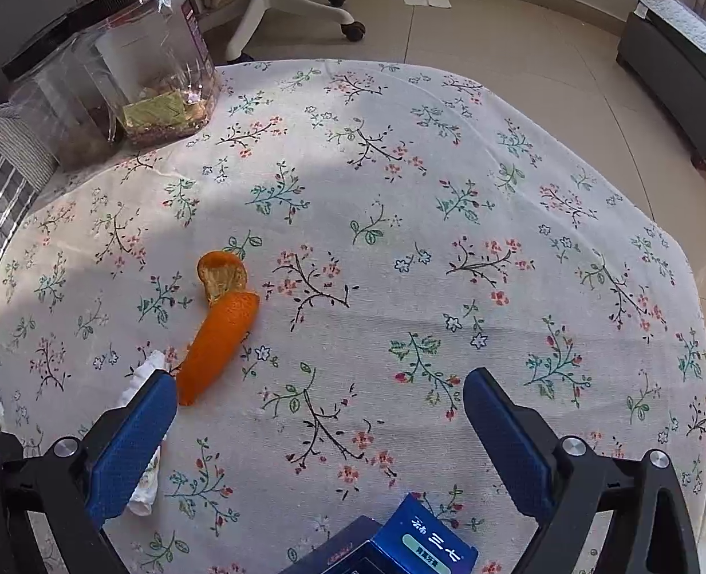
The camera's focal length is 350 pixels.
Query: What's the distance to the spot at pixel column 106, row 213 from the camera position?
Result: about 9.6 inches
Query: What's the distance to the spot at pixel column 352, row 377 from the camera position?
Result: about 7.3 inches
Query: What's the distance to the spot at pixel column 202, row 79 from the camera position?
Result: about 10.5 inches
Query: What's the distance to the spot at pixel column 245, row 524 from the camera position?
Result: about 6.0 inches
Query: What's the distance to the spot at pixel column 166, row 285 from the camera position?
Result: about 8.4 inches
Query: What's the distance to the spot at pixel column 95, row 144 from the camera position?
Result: about 10.4 inches
